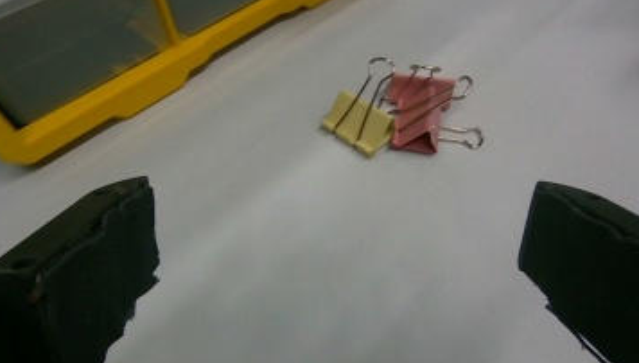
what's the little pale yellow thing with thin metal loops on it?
it's a binder clip.

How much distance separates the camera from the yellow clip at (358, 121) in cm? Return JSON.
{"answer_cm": 24.8}

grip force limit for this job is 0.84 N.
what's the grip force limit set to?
0.84 N

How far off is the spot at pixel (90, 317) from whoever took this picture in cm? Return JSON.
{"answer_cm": 6.6}

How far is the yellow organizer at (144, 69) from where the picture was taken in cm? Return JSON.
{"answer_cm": 26.8}

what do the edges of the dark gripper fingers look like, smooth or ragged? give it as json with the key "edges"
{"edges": "ragged"}

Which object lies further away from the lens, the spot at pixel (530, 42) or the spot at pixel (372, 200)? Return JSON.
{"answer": "spot at pixel (530, 42)"}

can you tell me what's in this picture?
a few yellow and pink binder clips sit together on a white surface, with a yellow-framed container at the top left and two dark gripper fingers at the sides.

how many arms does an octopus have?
eight arms

